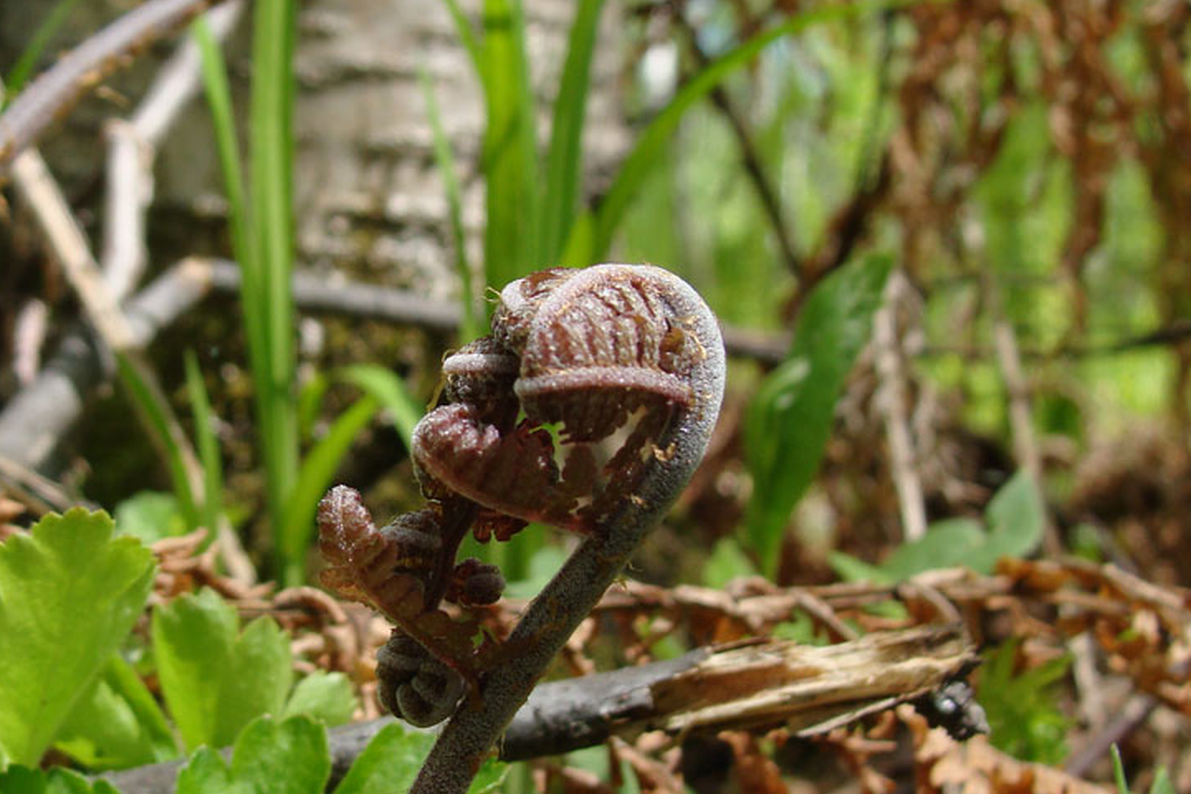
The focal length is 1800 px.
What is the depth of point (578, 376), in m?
0.14
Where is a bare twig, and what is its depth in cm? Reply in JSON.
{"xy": [526, 735], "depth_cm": 19.7}
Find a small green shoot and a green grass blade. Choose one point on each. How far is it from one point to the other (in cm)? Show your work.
Small green shoot: at (804, 397), depth ≈ 29.9 cm
Green grass blade: at (273, 255), depth ≈ 29.8 cm
Difference across the image ≈ 9.2 cm
Depth difference = 29.9 - 29.8 = 0.1 cm
Straight-line distance = √(difference across the image² + depth difference²) = √(9.2² + 0.1²) = 9.2 cm
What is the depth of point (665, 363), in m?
0.15
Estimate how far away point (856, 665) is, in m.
0.20
